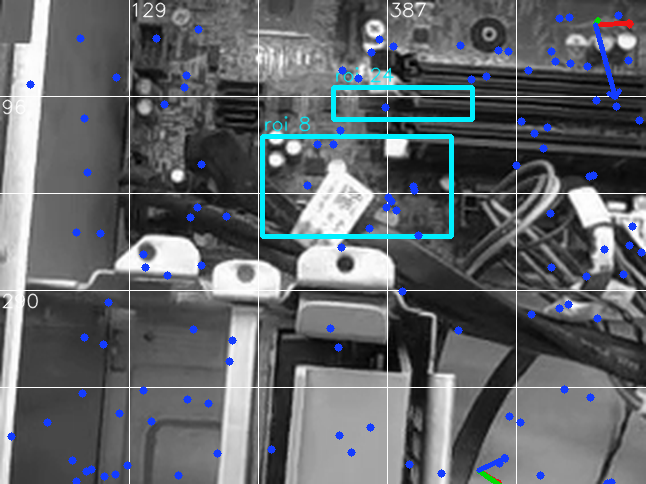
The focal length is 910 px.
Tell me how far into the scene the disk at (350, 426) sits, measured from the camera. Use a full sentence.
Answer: The disk at (350, 426) appears at a camera distance of 6.4 inches.
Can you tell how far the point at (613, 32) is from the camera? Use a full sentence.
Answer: Measured from the camera, the point at (613, 32) is 12.3 inches away.
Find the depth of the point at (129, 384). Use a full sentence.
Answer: The camera sees the point at (129, 384) at a depth of 12.5 inches.
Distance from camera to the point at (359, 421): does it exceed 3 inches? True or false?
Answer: True
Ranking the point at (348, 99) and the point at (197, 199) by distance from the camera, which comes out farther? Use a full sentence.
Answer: Comparing how far the point at (348, 99) and the point at (197, 199) are from the camera, the farther is the point at (348, 99).
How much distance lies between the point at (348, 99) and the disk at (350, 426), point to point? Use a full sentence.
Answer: The point at (348, 99) and the disk at (350, 426) sit about 6.7 inches from each other.
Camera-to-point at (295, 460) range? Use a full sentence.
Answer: Measured from the camera, the point at (295, 460) is 6.3 inches away.
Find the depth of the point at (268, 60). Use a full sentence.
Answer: By my estimate, the point at (268, 60) is 12.4 inches from the camera.
